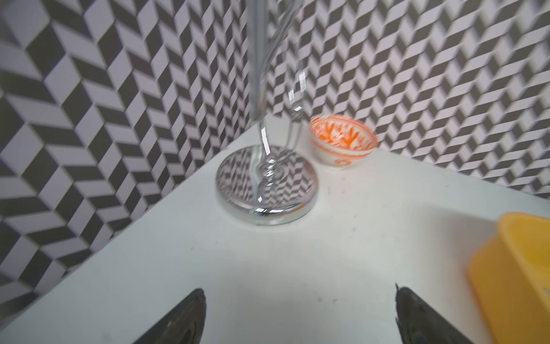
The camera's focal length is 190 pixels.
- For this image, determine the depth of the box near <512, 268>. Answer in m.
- Its depth is about 0.165 metres.
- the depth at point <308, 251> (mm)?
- Close to 227 millimetres.
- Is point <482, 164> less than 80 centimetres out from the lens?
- Yes.
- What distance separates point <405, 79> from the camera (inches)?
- It's roughly 14.2 inches from the lens.
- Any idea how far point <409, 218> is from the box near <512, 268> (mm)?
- Around 121 millimetres, point to point.
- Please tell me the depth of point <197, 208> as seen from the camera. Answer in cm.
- Somewhere near 25.8 centimetres.
